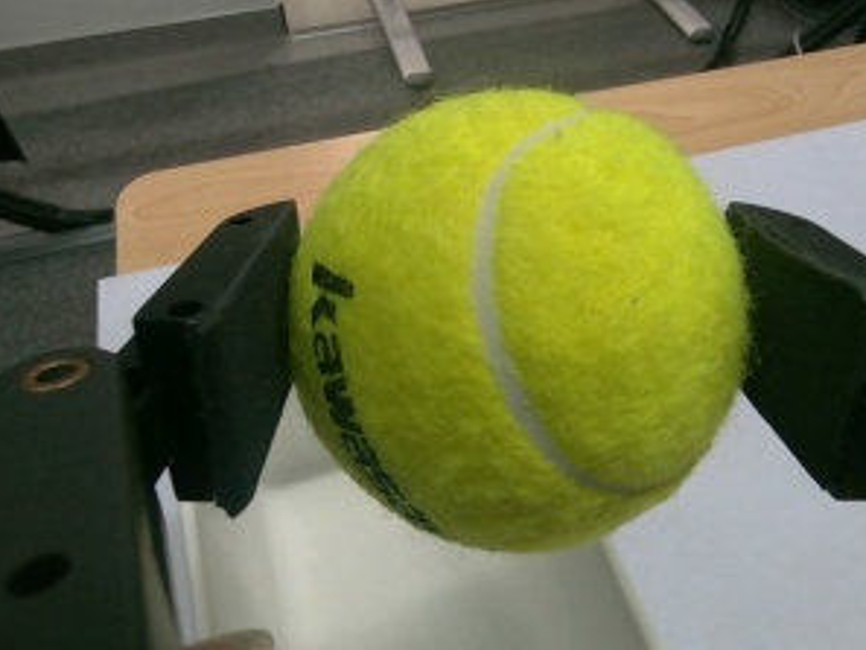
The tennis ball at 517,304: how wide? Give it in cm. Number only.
6.6
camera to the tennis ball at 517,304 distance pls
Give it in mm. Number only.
75
